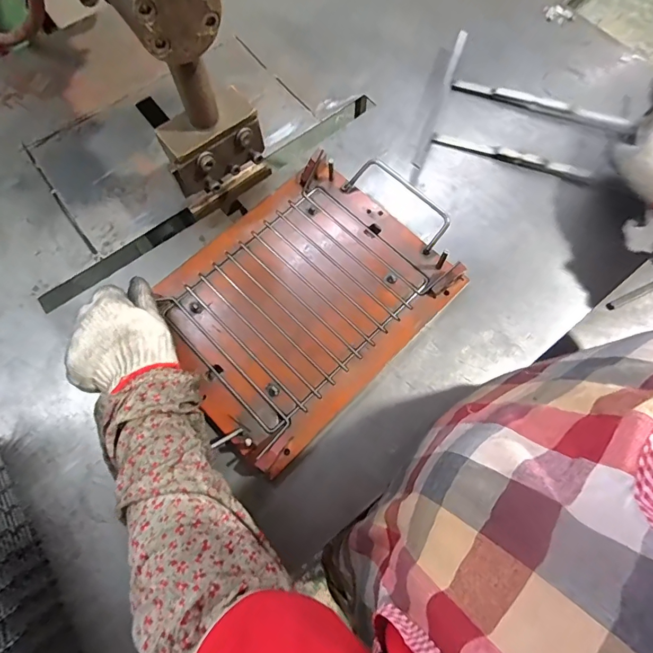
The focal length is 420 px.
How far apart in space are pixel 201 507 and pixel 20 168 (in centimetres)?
52.5

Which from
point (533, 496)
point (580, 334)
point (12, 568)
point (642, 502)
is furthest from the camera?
point (580, 334)

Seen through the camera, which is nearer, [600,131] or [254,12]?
[600,131]

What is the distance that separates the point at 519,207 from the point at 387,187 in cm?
16.6

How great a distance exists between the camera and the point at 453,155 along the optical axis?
55.5cm

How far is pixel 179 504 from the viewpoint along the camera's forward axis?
0.954 feet

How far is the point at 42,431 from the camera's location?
0.45 m

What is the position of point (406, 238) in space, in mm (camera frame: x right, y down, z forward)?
(95, -105, 503)

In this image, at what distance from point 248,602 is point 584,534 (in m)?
0.17

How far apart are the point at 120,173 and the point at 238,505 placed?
46.1 centimetres

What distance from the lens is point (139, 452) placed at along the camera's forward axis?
32.1cm

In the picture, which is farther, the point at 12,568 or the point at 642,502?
the point at 12,568

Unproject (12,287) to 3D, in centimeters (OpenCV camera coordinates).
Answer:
(-37.1, -4.7, 50.0)

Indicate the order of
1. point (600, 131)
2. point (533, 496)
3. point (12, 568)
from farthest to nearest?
1. point (600, 131)
2. point (12, 568)
3. point (533, 496)

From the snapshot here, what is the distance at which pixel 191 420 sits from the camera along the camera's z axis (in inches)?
14.62

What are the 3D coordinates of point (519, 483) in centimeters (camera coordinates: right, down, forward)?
(8.8, 7.1, 19.3)

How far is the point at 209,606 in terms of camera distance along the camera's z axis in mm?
239

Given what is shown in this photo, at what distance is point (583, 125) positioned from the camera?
56.1 cm

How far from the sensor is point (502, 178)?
21.31 inches

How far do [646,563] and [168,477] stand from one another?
276 mm

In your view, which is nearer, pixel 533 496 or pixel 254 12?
pixel 533 496

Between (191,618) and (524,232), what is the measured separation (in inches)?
20.00

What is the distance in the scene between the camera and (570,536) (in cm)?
16.2
